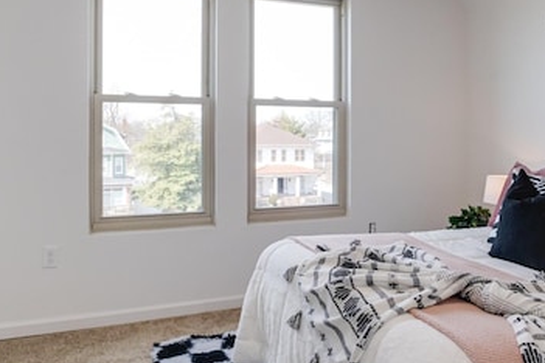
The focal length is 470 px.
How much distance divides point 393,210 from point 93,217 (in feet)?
7.11

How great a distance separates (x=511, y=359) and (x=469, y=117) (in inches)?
120

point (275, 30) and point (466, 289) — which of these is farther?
point (275, 30)

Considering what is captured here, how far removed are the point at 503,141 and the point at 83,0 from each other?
3078mm

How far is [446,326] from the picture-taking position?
48.6 inches

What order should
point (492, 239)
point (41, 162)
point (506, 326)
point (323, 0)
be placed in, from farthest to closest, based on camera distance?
point (323, 0) → point (41, 162) → point (492, 239) → point (506, 326)

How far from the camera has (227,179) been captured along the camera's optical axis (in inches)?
128

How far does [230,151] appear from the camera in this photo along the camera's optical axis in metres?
3.25

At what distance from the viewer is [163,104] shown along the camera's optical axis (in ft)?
10.4

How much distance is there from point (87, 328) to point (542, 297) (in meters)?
2.59

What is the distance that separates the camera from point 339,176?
141 inches

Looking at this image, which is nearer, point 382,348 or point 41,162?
point 382,348

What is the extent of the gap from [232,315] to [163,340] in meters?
0.51

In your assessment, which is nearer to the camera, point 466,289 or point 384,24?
point 466,289

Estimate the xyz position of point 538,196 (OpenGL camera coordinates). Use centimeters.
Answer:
(111, -6, -191)

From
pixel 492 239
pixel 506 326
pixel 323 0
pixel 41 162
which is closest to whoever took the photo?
pixel 506 326

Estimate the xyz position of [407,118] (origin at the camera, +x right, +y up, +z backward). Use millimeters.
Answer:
(1084, 508, -3665)

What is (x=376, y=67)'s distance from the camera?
353cm

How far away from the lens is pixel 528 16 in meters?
3.16

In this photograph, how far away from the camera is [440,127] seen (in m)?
3.77

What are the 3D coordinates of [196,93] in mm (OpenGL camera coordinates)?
(-516, 613, -3244)

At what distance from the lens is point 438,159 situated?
3.79 meters

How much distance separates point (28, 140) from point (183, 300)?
1.39m
